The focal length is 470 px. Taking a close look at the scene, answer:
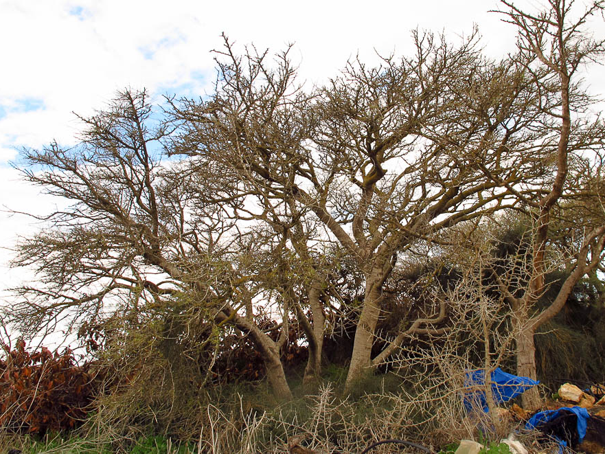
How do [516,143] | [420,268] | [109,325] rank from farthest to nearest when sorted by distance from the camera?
[420,268]
[516,143]
[109,325]

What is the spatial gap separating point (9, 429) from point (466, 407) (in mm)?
7501

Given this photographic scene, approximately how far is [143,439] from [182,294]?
2823mm

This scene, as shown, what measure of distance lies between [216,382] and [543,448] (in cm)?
552

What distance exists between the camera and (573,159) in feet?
30.7

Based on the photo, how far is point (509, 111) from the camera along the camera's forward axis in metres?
8.95

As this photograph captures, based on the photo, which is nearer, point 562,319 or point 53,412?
point 53,412

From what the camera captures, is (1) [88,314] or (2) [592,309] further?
(2) [592,309]

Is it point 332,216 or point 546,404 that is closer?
point 546,404

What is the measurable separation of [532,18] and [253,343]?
281 inches

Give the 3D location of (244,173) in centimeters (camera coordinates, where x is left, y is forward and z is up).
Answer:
(96, 773, 88)

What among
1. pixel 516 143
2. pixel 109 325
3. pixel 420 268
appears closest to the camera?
pixel 109 325

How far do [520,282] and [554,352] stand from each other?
5.20 feet

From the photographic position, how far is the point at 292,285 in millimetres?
6968

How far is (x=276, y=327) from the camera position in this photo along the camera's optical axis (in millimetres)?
10272

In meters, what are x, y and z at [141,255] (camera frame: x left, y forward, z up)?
(2.91, 8.45, -0.52)

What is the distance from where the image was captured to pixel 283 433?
671 centimetres

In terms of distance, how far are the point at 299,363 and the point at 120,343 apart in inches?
220

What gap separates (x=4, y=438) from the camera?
7.11 m

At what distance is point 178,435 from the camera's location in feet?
24.6

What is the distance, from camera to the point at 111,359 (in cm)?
661

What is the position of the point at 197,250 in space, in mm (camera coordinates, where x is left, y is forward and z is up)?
(1864, 8316, -414)

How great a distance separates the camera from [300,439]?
5770mm
